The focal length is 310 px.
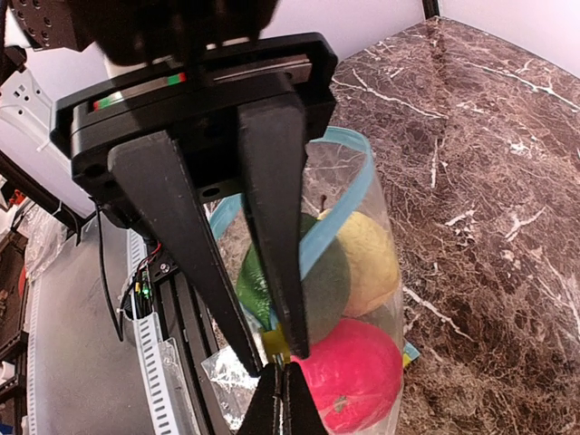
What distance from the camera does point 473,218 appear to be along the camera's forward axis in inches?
11.94

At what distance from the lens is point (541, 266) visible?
240mm

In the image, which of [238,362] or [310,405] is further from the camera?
[238,362]

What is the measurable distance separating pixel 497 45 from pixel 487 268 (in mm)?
467

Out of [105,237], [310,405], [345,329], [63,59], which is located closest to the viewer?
[310,405]

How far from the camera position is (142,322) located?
408mm

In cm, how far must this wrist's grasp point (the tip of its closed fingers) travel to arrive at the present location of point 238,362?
25.4

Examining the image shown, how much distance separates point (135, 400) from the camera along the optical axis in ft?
1.107

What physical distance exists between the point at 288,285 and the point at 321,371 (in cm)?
9.3

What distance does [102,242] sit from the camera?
563 mm

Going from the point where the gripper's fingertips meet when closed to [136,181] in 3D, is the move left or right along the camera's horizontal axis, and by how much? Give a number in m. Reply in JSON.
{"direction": "left", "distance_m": 0.039}

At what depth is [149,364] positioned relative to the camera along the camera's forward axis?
36.2 centimetres

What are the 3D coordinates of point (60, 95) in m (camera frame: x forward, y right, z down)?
(0.446, -0.412, -0.228)

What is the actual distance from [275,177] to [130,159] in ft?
0.131

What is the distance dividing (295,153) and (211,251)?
0.116 ft

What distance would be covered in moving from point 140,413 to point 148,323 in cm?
13.1

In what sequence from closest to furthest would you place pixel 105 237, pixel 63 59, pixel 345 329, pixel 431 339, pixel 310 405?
pixel 310 405, pixel 345 329, pixel 431 339, pixel 63 59, pixel 105 237

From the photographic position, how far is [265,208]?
3.30 inches

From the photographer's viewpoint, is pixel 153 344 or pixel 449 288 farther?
pixel 153 344

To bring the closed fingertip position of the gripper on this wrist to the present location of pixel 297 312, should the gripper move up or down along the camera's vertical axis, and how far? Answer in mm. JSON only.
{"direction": "up", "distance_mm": 24}

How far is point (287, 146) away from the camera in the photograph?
0.084 m

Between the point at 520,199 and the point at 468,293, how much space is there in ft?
0.441

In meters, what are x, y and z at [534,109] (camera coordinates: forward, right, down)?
(0.336, 0.376, -0.162)

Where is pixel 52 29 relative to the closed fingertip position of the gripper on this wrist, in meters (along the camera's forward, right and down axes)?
(0.029, -0.134, -0.162)

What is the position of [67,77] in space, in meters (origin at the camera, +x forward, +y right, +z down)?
(0.434, -0.391, -0.257)

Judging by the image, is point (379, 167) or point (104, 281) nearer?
point (379, 167)

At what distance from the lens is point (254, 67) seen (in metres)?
0.090
